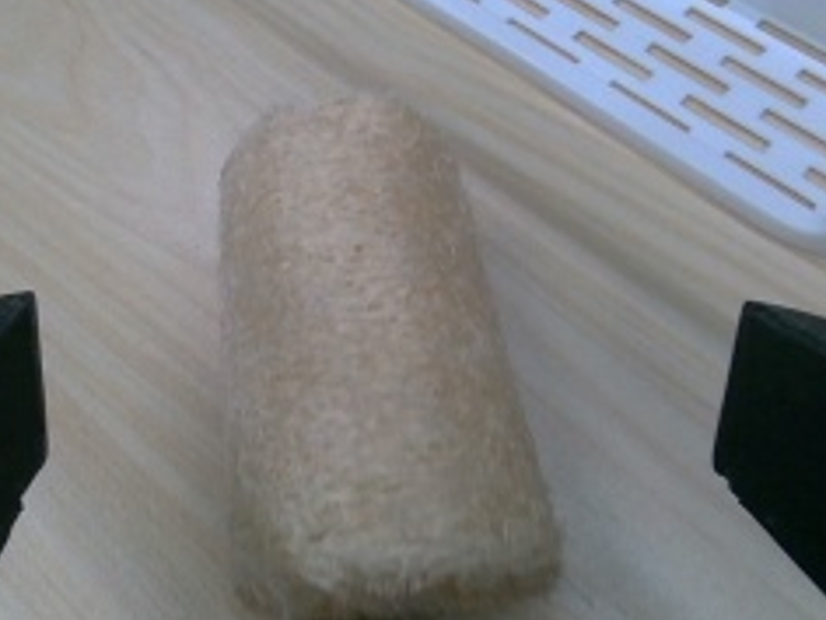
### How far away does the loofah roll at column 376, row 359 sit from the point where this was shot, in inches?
Estimated at 4.1 inches.

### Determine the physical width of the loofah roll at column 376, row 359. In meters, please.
0.043 meters wide.

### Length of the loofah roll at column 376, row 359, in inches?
3.1 inches or so.

